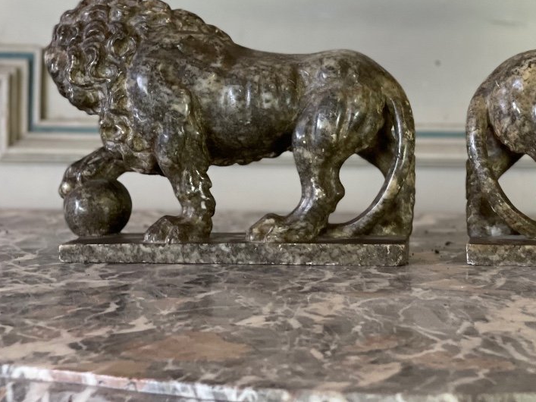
Operator: what is distance of the sphere under lion's paw at column 97, row 208 to the camera
Robot: Looking through the camera, the sphere under lion's paw at column 97, row 208 is about 115.9 centimetres away.
Operator: what is distance of point column 390, row 215 to the camera
Robot: Looking through the camera, point column 390, row 215 is about 114.9 centimetres away.
Operator: what is distance of point column 518, row 133 to the camera
Robot: Looking through the camera, point column 518, row 133 is about 112.5 centimetres away.
Operator: what is distance of point column 68, row 131 to the camera
Robot: Looking through the camera, point column 68, row 131 is about 148.8 centimetres away.
Operator: what is distance of point column 228, row 179 to the camera
Robot: Looking through the camera, point column 228, row 179 is about 148.7 centimetres away.
